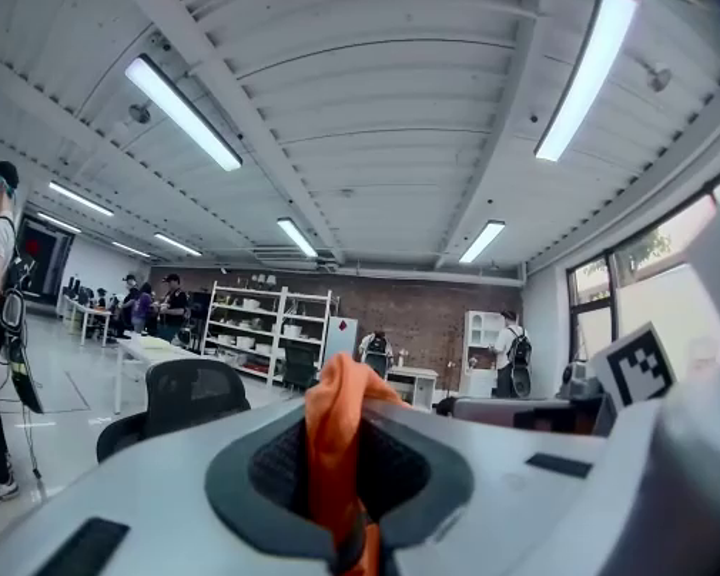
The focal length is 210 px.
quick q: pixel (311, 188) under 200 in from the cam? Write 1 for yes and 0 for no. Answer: 1
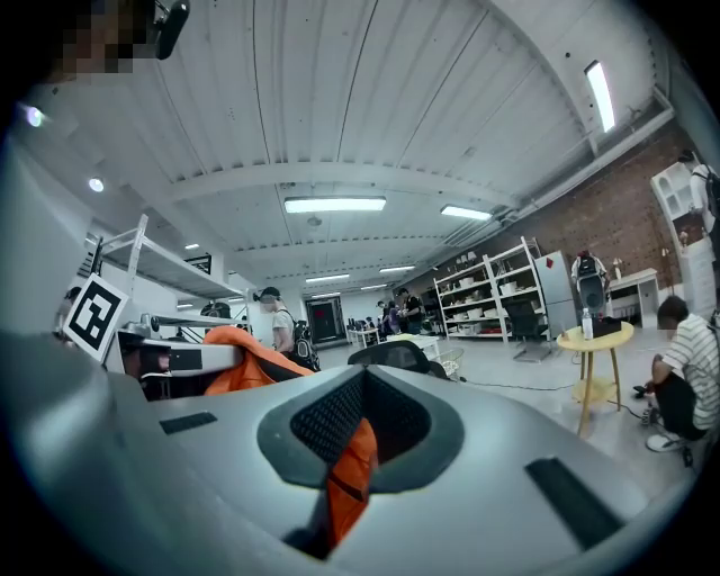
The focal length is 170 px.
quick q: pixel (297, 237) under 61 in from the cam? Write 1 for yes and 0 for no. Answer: 0
